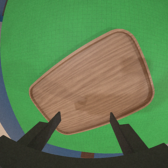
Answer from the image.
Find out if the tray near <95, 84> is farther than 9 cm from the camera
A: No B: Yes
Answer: B
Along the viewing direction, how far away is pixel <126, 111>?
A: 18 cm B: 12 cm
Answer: A
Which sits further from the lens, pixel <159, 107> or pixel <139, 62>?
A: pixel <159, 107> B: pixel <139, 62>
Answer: A
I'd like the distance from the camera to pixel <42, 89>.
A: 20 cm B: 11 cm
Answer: A
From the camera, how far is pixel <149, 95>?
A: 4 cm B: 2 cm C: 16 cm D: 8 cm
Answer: C
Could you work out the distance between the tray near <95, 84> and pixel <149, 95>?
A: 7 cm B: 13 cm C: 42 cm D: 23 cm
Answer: B
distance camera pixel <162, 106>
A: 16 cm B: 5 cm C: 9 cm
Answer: A
